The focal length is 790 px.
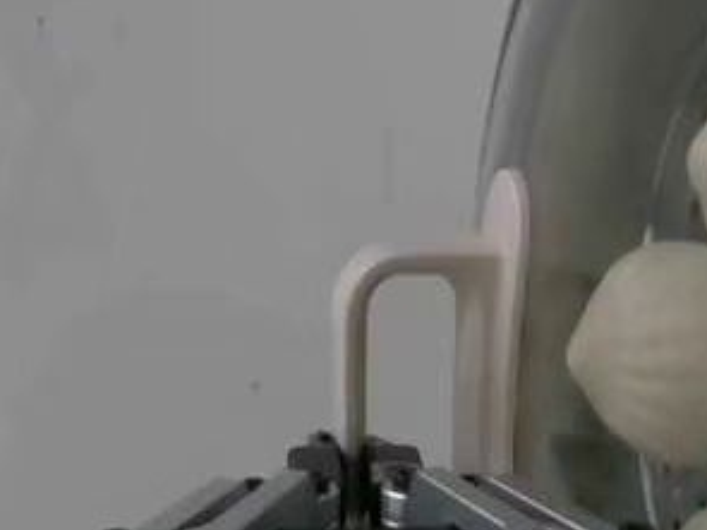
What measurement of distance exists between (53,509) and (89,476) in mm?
33

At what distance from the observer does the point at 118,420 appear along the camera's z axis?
0.499 m

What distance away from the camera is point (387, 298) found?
50.2 centimetres

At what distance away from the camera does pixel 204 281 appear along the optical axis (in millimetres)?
491

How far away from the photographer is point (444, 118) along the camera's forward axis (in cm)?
49.0

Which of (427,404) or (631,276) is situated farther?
(427,404)

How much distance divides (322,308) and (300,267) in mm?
29

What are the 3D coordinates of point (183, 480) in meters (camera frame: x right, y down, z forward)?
(-0.111, 0.141, 0.507)

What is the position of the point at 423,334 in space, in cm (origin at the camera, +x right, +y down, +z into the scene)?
(4.4, 4.4, 50.7)

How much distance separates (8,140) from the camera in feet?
1.544

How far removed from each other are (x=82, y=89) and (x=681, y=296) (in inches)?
14.25

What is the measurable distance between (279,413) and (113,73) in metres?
0.236

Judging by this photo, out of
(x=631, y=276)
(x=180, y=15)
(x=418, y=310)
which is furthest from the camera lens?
(x=418, y=310)

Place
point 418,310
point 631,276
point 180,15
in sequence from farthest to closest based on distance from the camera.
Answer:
point 418,310, point 180,15, point 631,276

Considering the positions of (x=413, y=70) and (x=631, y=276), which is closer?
(x=631, y=276)

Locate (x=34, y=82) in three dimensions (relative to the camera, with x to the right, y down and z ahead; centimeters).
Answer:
(-19.4, -11.0, 46.8)

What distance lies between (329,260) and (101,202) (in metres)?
0.146

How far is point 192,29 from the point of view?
47.1 cm

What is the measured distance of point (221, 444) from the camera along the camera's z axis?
506 millimetres

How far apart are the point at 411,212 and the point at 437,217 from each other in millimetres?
17

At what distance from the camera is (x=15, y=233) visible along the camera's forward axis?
0.479m

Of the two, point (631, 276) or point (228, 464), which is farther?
point (228, 464)

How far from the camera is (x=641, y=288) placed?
270 mm
